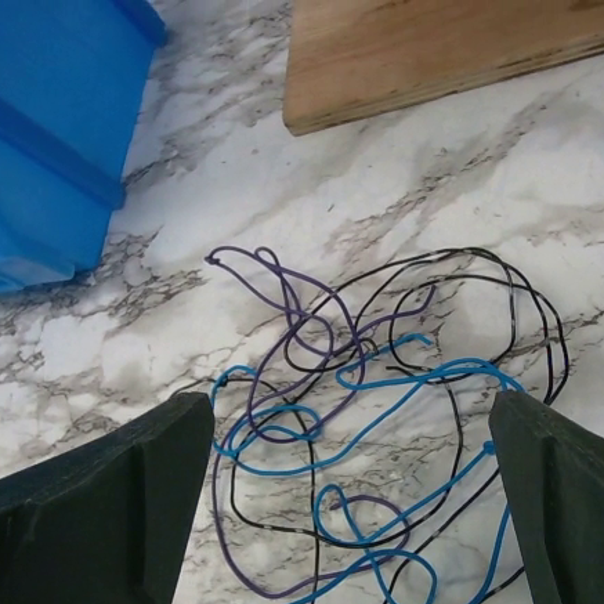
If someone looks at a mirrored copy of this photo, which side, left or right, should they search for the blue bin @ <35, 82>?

right

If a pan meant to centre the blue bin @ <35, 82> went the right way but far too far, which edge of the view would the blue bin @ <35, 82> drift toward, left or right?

right

